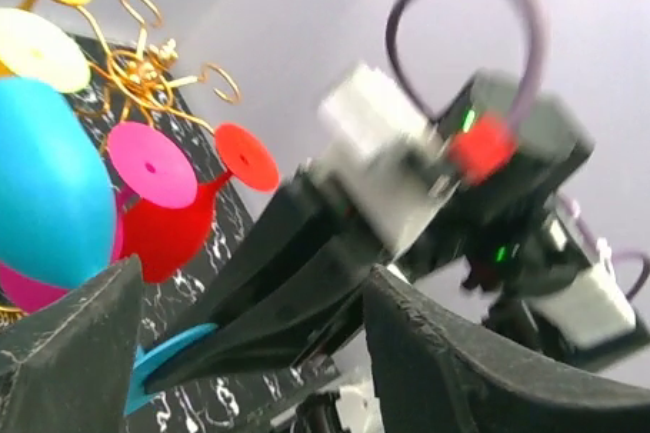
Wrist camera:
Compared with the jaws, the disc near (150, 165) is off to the left.
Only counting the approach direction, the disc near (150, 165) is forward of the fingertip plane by 20 cm.
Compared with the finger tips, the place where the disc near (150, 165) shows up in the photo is higher.
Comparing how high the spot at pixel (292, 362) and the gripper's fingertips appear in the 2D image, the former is lower.
